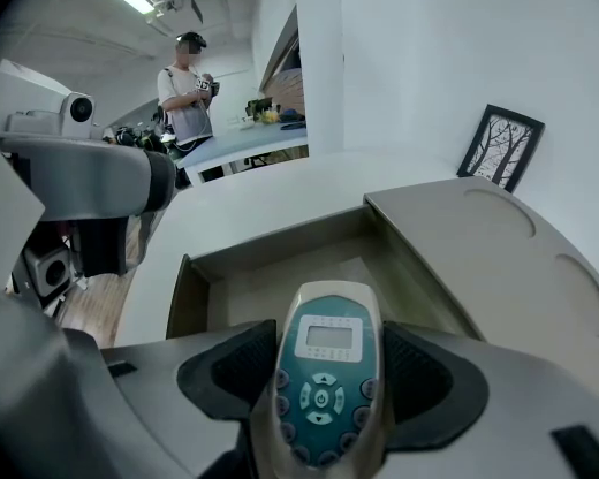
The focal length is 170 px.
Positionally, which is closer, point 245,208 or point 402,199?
point 402,199

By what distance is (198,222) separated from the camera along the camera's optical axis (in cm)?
26.3

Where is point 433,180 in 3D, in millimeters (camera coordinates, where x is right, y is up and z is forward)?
(238, 109, 249)

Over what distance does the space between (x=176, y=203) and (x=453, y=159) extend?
1.987ft

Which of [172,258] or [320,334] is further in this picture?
[172,258]

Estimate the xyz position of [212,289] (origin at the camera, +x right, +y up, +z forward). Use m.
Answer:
(-0.085, -0.048, 0.161)

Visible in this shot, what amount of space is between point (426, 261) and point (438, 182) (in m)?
0.121

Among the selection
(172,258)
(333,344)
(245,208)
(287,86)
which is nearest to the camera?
(333,344)

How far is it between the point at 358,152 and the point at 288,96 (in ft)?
6.103

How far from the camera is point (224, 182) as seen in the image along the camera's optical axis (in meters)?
0.361

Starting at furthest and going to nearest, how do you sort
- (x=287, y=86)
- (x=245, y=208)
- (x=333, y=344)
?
(x=287, y=86), (x=245, y=208), (x=333, y=344)

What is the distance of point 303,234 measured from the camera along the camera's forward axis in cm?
15.1

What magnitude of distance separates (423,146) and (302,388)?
1.704ft

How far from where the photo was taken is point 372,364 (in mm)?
67

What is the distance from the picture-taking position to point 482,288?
6.3 centimetres

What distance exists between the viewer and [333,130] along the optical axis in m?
0.432

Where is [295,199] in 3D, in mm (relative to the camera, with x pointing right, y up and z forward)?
(-7, 60, 260)

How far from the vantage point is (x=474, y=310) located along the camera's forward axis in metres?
0.058

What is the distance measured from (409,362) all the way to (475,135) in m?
0.390

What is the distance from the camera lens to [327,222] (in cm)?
14.9

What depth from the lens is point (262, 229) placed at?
222mm

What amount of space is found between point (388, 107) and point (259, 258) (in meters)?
0.462

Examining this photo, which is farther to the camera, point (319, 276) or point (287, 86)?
point (287, 86)
